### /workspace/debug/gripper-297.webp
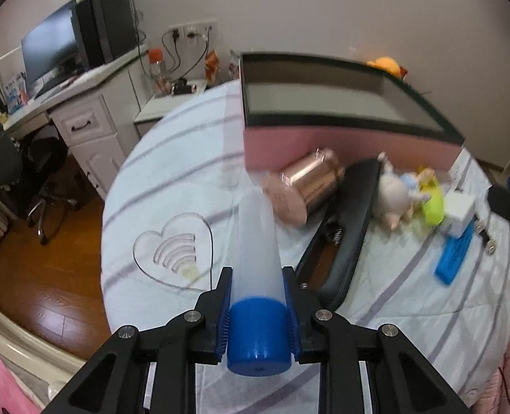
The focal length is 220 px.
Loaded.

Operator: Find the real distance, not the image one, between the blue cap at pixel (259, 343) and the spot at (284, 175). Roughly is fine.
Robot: Approximately 107 millimetres
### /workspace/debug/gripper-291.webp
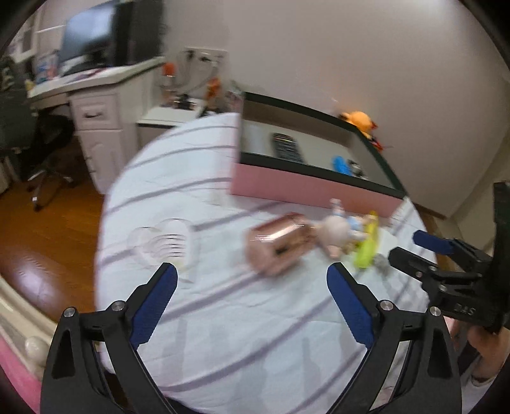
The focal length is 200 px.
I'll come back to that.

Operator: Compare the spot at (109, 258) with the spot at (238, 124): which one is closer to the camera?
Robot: The spot at (109, 258)
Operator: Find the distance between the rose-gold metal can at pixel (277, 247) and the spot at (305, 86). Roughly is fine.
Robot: Approximately 1176 millimetres
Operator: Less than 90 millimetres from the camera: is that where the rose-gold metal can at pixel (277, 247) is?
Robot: No
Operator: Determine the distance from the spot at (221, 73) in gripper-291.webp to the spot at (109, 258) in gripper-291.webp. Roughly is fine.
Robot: Approximately 1168 millimetres
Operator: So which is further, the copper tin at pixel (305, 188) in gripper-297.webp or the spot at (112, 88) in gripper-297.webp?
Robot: The spot at (112, 88) in gripper-297.webp
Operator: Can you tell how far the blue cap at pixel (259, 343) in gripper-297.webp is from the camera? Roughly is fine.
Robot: Approximately 67 millimetres
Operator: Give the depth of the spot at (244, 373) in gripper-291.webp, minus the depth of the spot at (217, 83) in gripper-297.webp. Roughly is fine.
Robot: -885 millimetres
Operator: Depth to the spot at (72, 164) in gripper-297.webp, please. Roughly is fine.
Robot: Approximately 1289 millimetres
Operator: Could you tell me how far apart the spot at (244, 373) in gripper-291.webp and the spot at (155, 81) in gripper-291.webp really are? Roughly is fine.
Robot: Approximately 1220 millimetres
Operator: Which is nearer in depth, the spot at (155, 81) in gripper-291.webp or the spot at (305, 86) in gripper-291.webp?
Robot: The spot at (155, 81) in gripper-291.webp
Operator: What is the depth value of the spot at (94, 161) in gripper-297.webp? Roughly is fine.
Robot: Approximately 787 millimetres
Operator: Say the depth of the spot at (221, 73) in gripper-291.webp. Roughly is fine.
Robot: Approximately 946 millimetres
